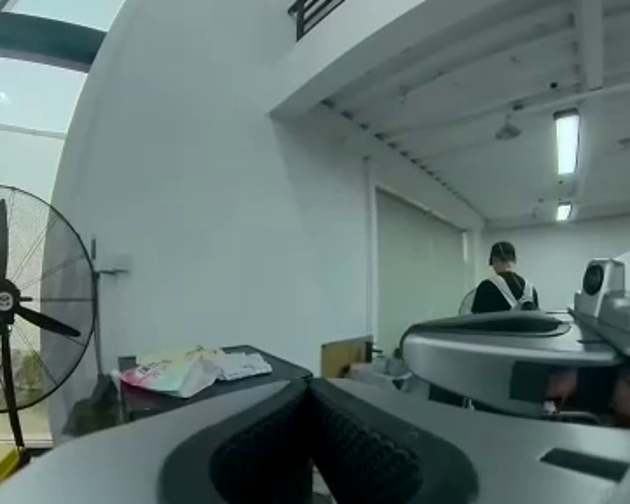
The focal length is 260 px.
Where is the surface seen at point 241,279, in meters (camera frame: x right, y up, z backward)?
(-0.426, -0.163, -1.487)

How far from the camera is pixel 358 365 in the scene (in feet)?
6.671

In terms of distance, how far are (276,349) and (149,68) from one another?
185.3 cm

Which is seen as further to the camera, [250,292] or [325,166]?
[325,166]

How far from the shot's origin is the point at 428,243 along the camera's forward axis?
3.768 meters

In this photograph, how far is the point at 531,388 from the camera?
0.280 ft

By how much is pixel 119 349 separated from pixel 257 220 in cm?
103.8

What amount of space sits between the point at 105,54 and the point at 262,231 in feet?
4.502

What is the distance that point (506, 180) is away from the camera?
318.2cm

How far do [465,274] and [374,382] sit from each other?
4253 mm

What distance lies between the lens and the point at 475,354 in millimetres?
104

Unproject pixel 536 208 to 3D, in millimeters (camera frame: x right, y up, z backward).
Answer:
(4092, 817, -4073)

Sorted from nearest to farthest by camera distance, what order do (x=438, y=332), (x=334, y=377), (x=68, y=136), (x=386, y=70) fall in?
(x=438, y=332)
(x=68, y=136)
(x=386, y=70)
(x=334, y=377)

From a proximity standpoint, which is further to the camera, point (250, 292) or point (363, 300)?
point (363, 300)

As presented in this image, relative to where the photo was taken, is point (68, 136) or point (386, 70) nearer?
point (68, 136)

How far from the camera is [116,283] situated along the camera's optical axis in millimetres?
1025

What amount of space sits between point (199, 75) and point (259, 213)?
37.30 inches

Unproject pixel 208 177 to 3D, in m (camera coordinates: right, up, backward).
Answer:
(-0.595, 0.427, -1.385)

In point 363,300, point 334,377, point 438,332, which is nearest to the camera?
point 438,332

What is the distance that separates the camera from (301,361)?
1746mm

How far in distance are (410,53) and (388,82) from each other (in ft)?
1.047

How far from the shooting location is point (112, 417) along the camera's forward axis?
80.9 cm

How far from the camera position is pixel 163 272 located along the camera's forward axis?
3.880ft
